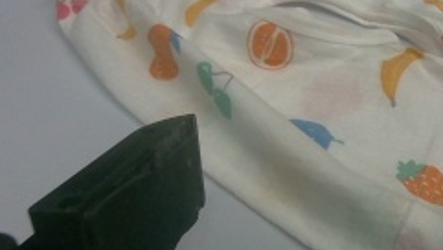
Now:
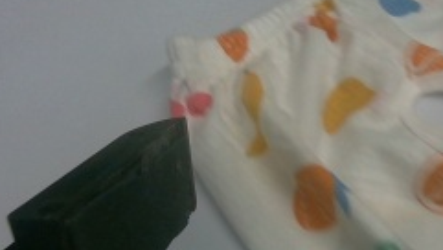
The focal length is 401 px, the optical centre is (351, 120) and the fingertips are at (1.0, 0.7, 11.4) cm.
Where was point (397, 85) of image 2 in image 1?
out of view
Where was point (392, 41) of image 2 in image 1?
out of view
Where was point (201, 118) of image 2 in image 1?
[81, 13]
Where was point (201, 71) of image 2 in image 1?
out of view
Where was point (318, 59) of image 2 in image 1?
out of view
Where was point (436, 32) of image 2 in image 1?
out of view
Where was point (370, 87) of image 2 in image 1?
out of view
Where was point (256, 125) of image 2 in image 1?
[129, 21]
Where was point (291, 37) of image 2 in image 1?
out of view
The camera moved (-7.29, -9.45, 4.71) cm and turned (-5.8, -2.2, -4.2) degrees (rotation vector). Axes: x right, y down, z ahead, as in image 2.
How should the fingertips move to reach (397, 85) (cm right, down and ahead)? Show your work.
Match in image 1: out of view, so can't triangulate
Depth: about 20.5 cm
Right of the camera = (x - centre x) * depth / focal length = (397 - 351) * 20.5 / 401 = 2.4 cm
Down from the camera = (y - centre y) * depth / focal length = (85 - 120) * 20.5 / 401 = -1.8 cm
Offset = (right, down, depth) - fingertips = (2.4, -1.8, 20.5) - (1.0, 0.7, 11.4) = (1.4, -2.5, 9.1) cm
If I closed now, would that point be between the fingertips? no
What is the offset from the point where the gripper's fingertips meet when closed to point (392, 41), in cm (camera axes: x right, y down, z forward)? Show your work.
Match in image 1: out of view, so can't triangulate
Depth: about 22.4 cm
Right of the camera = (x - centre x) * depth / focal length = (392 - 351) * 22.4 / 401 = 2.3 cm
Down from the camera = (y - centre y) * depth / focal length = (41 - 120) * 22.4 / 401 = -4.4 cm
Offset = (right, down, depth) - fingertips = (2.3, -4.4, 22.4) - (1.0, 0.7, 11.4) = (1.3, -5.1, 11.0) cm
If I closed now, would that point be between the fingertips? no
